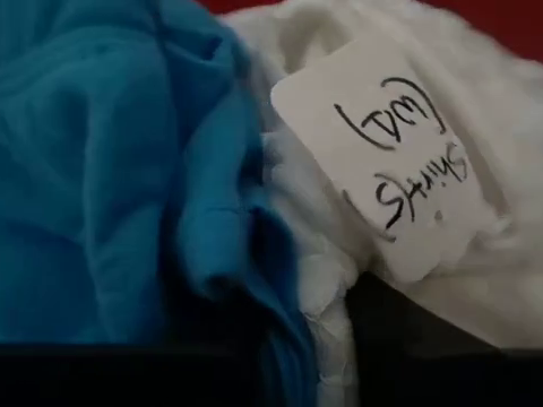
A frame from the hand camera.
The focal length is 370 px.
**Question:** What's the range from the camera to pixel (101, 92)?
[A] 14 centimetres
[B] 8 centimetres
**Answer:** [B]

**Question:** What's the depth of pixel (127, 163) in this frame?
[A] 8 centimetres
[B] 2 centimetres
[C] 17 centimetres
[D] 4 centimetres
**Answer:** [A]

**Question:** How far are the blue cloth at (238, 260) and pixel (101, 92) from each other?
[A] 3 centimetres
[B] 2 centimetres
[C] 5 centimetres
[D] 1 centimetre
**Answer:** [C]

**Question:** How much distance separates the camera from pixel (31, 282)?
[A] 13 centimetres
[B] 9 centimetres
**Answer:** [B]

